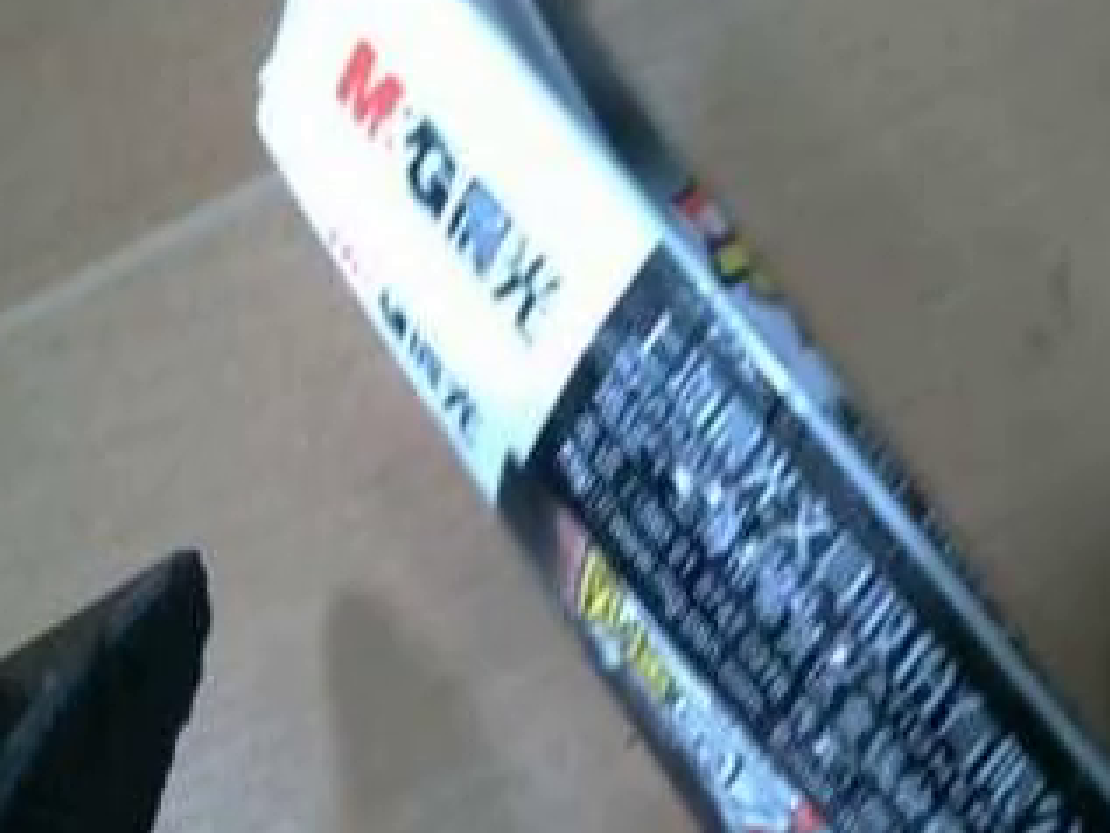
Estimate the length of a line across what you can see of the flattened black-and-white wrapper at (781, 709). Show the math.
Actual size ≈ 3.6 cm
Endpoints: (680, 785), (969, 570)
Apparent size = √((969 − 680)² + (785 − 570)²) = 360 px
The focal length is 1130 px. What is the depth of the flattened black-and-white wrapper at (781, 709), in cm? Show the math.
Depth = focal length × actual size / apparent size = 1130 × 3.6 / 360 = 11.3 cm
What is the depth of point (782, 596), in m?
0.106
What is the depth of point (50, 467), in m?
0.148
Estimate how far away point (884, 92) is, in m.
0.157
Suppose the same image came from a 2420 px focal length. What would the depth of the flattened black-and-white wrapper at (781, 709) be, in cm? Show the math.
Depth = focal length × actual size / apparent size = 2420 × 3.6 / 360 = 24.2 cm
